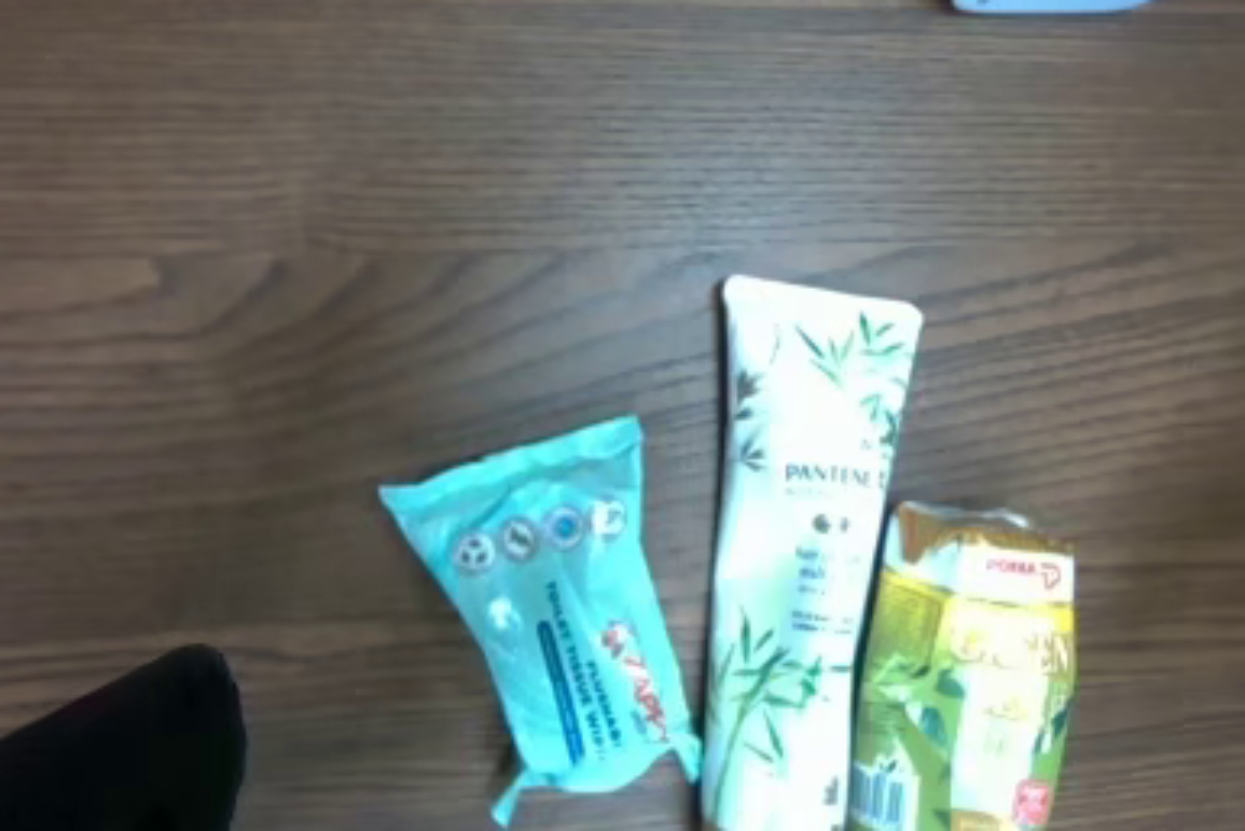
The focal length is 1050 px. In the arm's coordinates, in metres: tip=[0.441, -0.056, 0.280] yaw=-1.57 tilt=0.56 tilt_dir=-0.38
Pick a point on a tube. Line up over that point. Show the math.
Tube: at (816, 344)
Where the gripper would land: (589, 480)
Error right in the image ≈ 0.079 m
Error up in the image ≈ 0.048 m
Image right, in the arm's axes = (cos(yaw), sin(yaw)) = (cos(-1.57), sin(-1.57)) = (0.001, -1.000)
Image up, in the arm's axes = (-sin(yaw), cos(yaw)) = (1.000, 0.001)
Move = error right × image right + error up × image up = 0.079 × (0.001, -1.000) + 0.048 × (1.000, 0.001) = (0.048, -0.079) m
Goal = tip + move = (0.441, -0.056) + (0.048, -0.079) = (0.489, -0.135) m
Distance to move = √(0.048² + (-0.079)²) = 0.092 m
Lined up already (within 0.02 m)? 0.092 ≥ 0.02, so no
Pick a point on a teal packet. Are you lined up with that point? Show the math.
Teal packet: at (522, 525)
Where the gripper would land: (589, 480)
Error right in the image ≈ -0.021 m
Error up in the image ≈ -0.014 m
Image right, in the arm's axes = (cos(yaw), sin(yaw)) = (cos(-1.57), sin(-1.57)) = (0.001, -1.000)
Image up, in the arm's axes = (-sin(yaw), cos(yaw)) = (1.000, 0.001)
Move = error right × image right + error up × image up = -0.021 × (0.001, -1.000) + (-0.014) × (1.000, 0.001) = (-0.014, 0.021) m
Goal = tip + move = (0.441, -0.056) + (-0.014, 0.021) = (0.427, -0.035) m
Distance to move = √((-0.014)² + 0.021²) = 0.025 m
Lined up (within 0.02 m)? 0.025 ≥ 0.02, so no
